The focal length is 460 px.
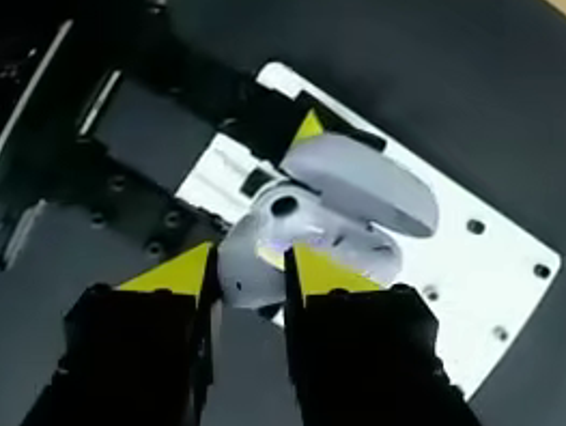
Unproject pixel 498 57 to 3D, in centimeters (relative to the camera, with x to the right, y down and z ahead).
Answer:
(17.7, -11.7, 32.6)

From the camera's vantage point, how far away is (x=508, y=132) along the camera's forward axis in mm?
333

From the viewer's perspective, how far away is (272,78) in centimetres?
31.6

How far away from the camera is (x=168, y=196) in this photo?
0.455 ft

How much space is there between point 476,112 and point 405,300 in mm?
293

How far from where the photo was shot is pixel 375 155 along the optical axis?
0.122 m

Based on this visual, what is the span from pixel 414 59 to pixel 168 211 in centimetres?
25.7

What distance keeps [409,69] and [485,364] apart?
0.257 m

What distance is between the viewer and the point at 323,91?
326 mm

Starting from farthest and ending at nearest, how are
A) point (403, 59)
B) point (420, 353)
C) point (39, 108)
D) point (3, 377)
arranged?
1. point (3, 377)
2. point (403, 59)
3. point (39, 108)
4. point (420, 353)

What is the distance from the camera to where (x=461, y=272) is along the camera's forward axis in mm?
339

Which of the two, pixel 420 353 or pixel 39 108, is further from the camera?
pixel 39 108

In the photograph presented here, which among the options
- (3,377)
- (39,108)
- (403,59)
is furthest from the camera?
(3,377)

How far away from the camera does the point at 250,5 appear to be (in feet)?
1.034

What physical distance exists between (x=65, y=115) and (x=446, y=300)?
1.005 ft

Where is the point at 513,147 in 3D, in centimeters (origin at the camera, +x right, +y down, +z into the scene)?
(18.7, -4.3, 33.5)

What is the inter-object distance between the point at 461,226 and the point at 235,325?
0.611 ft

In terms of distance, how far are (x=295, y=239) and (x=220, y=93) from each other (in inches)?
1.98

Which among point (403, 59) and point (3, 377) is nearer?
point (403, 59)

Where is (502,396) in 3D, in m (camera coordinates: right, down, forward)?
(0.197, 0.183, 0.364)

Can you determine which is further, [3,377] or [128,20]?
[3,377]

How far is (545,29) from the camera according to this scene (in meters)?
0.324

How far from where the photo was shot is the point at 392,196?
0.122 metres
